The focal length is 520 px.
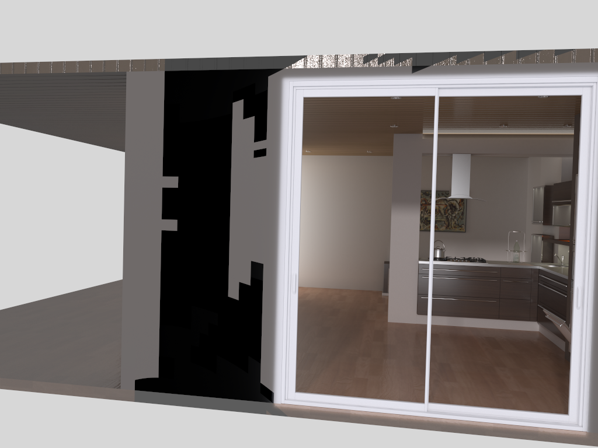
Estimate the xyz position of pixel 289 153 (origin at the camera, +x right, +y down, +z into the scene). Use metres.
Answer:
(-0.07, -0.56, 4.14)

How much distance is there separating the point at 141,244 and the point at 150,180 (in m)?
0.54

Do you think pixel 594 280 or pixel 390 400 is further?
pixel 390 400

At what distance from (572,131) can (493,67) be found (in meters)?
3.60

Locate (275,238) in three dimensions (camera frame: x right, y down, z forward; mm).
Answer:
(-186, 115, 4170)

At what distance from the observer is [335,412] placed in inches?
162

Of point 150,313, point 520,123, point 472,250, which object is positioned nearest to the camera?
point 150,313

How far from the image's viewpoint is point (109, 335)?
626 centimetres

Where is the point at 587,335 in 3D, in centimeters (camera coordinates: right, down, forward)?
(211, 81, 379)

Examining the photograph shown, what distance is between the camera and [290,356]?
165 inches

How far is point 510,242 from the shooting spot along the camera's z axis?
391 inches

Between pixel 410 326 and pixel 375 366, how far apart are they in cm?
201

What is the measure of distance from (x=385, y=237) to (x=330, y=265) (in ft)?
4.04

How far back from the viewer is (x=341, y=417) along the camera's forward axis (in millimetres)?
4111

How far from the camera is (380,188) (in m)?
10.3

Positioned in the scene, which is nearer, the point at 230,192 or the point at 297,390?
the point at 230,192

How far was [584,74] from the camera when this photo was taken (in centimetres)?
376

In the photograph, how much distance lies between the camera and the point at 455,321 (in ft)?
23.9

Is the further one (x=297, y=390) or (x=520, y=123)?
(x=520, y=123)

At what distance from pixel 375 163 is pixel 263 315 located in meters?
6.69

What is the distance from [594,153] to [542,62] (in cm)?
77

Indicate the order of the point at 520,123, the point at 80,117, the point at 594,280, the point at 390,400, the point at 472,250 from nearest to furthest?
the point at 594,280
the point at 390,400
the point at 520,123
the point at 80,117
the point at 472,250

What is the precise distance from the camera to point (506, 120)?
6.11m
